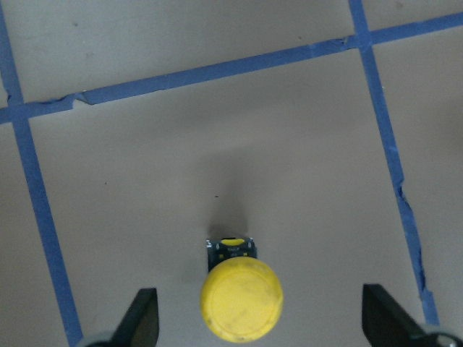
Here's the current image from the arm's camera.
the yellow button located at <241, 294> depth value: 159 mm
sideways alignment to the yellow button located at <241, 294>: 8 mm left
